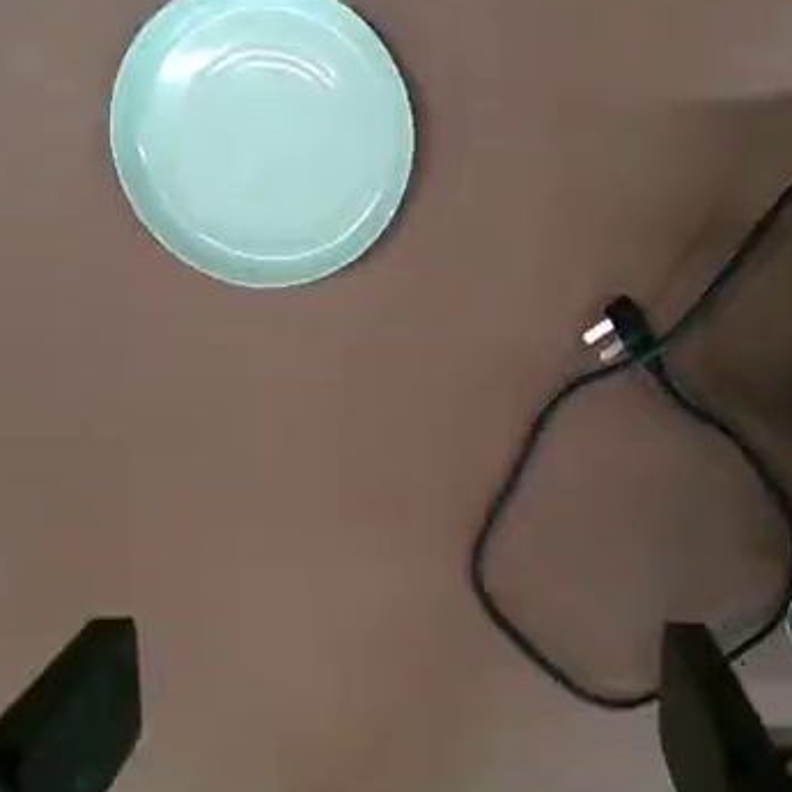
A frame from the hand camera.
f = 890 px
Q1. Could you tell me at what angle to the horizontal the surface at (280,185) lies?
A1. 1°

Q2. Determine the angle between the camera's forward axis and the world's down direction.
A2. 18°

